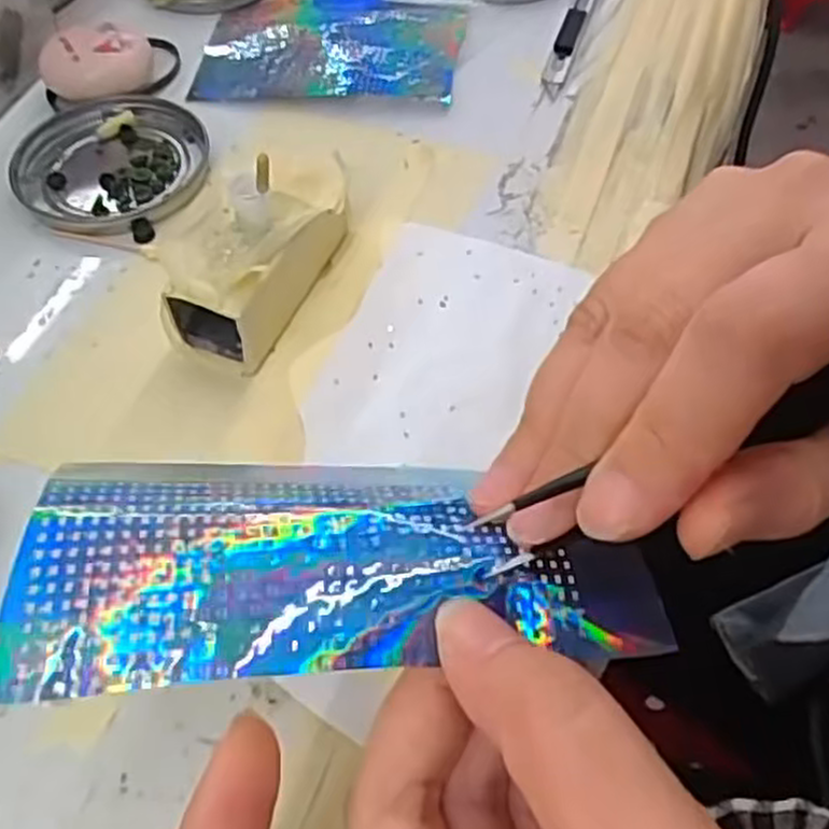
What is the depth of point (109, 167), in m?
0.350
